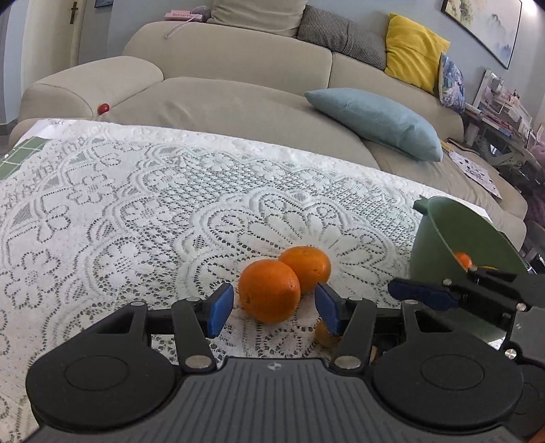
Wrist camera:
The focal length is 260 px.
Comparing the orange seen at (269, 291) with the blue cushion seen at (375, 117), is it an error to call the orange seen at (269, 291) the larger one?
yes
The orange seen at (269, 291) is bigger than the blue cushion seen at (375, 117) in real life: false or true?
false
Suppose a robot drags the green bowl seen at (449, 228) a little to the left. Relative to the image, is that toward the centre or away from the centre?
toward the centre
